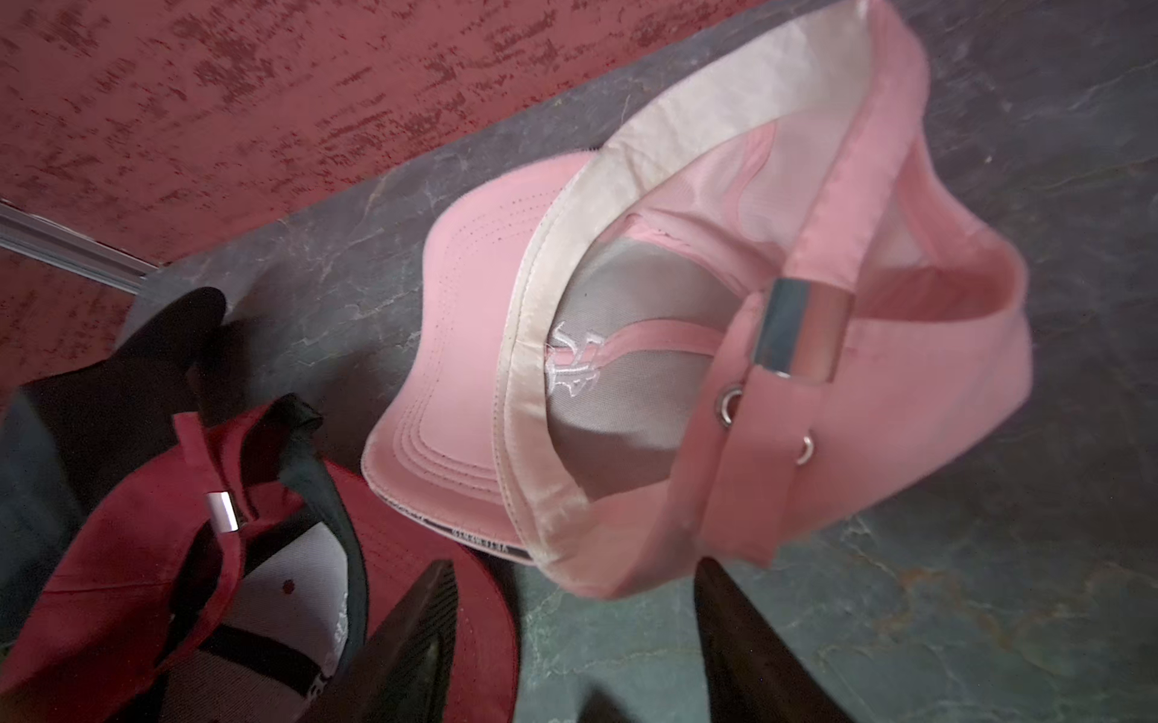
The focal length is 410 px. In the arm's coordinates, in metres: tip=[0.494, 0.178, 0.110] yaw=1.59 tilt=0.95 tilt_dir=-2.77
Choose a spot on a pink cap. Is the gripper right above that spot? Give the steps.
Pink cap: pixel (879, 387)
Spot straight below the gripper: (612, 577)
Gap right in the picture ≈ 0.071 m
Gap up in the picture ≈ 0.040 m
Picture right, in the arm's axes = (cos(yaw), sin(yaw)) = (cos(1.59), sin(1.59)) = (-0.019, 1.000)
Picture up, in the arm's axes = (-sin(yaw), cos(yaw)) = (-1.000, -0.019)
Move = gap right · picture right + gap up · picture up = 0.071 · (-0.019, 1.000) + 0.040 · (-1.000, -0.019) = (-0.041, 0.070) m
Goal = tip + move = (0.494, 0.178) + (-0.041, 0.070) = (0.453, 0.248) m
Length of the move = √((-0.041)² + 0.070²) = 0.081 m
Lined up (within 0.02 m)? 0.081 ≥ 0.02, so no
